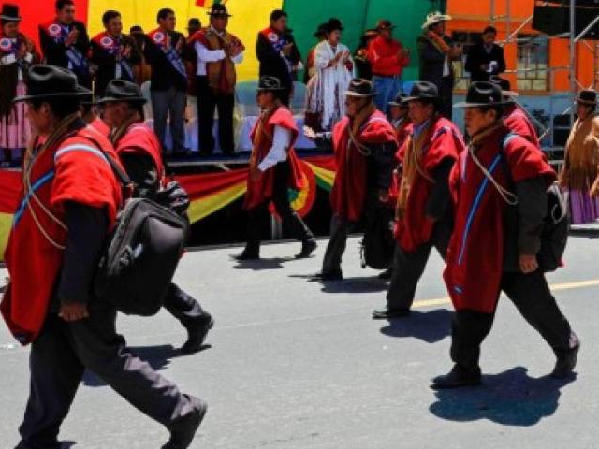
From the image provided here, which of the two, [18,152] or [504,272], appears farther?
[18,152]

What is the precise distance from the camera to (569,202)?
38.4 ft

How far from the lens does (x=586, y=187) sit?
11665 mm

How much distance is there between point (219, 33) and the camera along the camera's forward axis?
12753mm

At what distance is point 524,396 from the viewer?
5.42m

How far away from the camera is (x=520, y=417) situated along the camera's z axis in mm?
5064

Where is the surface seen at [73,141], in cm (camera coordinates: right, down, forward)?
(-92, -34, 421)

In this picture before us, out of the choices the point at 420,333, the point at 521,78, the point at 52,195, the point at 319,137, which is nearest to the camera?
the point at 52,195

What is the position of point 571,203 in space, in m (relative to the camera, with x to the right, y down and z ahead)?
(3.11, -0.24, 11.78)

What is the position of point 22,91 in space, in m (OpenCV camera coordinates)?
(-3.02, -1.46, 11.33)

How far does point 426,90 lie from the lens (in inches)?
270

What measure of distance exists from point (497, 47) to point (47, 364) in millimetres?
11377

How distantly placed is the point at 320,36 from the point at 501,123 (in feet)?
30.0

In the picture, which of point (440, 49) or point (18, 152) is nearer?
point (18, 152)

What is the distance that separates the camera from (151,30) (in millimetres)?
14443

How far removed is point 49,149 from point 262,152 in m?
5.77

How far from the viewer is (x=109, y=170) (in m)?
4.25

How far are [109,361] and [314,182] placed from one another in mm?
7872

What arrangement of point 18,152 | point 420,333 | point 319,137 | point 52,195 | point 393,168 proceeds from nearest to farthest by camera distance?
point 52,195 < point 420,333 < point 393,168 < point 18,152 < point 319,137

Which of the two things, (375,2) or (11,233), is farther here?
(375,2)

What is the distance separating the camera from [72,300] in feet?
13.5

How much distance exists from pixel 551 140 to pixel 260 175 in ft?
18.1

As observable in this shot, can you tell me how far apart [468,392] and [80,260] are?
2387mm
